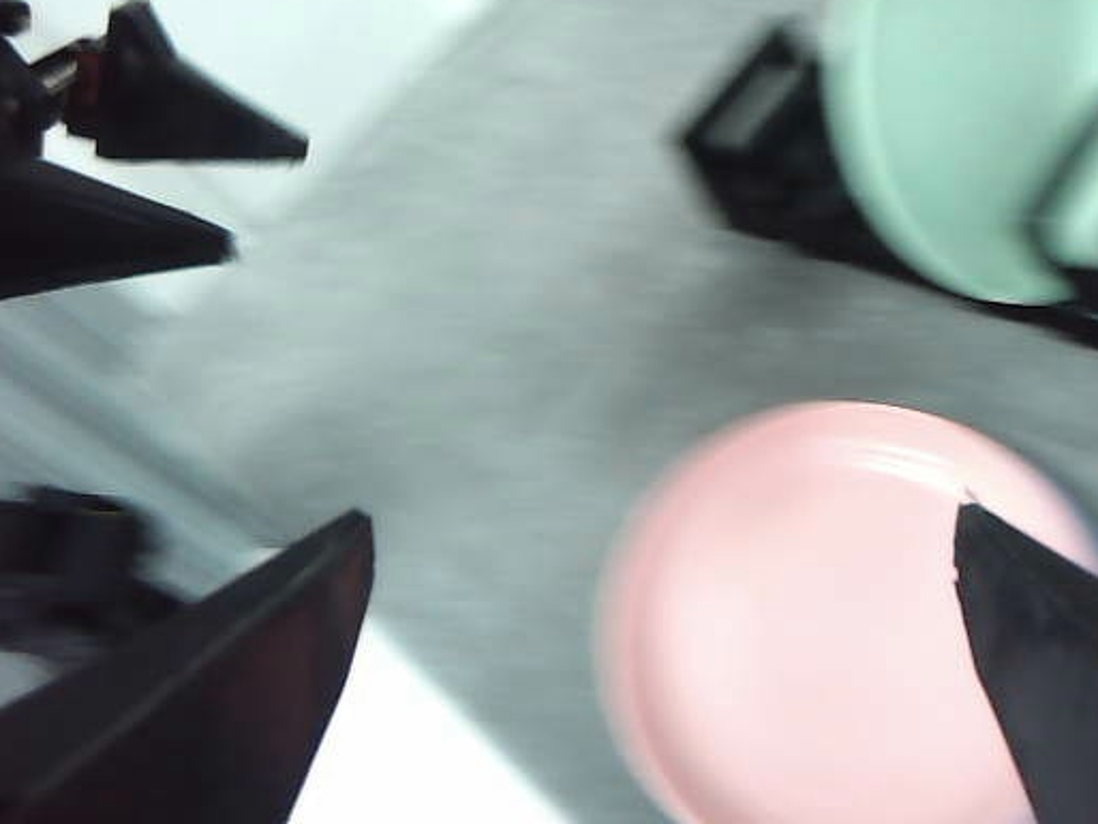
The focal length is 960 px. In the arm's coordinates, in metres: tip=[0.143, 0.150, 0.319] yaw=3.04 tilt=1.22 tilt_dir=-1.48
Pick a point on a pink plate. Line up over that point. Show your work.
Pink plate: at (818, 619)
Where the gripper would land: below the image
Gap right in the image ~ -0.068 m
Gap up in the image ~ 0.141 m
Image right, in the arm's axes = (cos(yaw), sin(yaw)) = (cos(3.04), sin(3.04)) = (-0.995, 0.101)
Image up, in the arm's axes = (-sin(yaw), cos(yaw)) = (-0.101, -0.995)
Move = gap right * image right + gap up * image up = -0.068 * (-0.995, 0.101) + 0.141 * (-0.101, -0.995) = (0.053, -0.147) m
Target = tip + move = (0.143, 0.150) + (0.053, -0.147) = (0.196, 0.003) m
Distance to move = sqrt(0.053**2 + (-0.147)**2) = 0.156 m
Lined up before the move (within 0.02 m)? 0.156 >= 0.02, so no
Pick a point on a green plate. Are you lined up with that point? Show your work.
Green plate: at (968, 65)
Where the gripper would land: below the image
Gap right in the image ~ 0.069 m
Gap up in the image ~ 0.337 m
Image right, in the arm's axes = (cos(yaw), sin(yaw)) = (cos(3.04), sin(3.04)) = (-0.995, 0.101)
Image up, in the arm's axes = (-sin(yaw), cos(yaw)) = (-0.101, -0.995)
Move = gap right * image right + gap up * image up = 0.069 * (-0.995, 0.101) + 0.337 * (-0.101, -0.995) = (-0.103, -0.328) m
Target = tip + move = (0.143, 0.150) + (-0.103, -0.328) = (0.040, -0.178) m
Distance to move = sqrt((-0.103)**2 + (-0.328)**2) = 0.344 m
Lined up (within 0.02 m)? 0.344 >= 0.02, so no
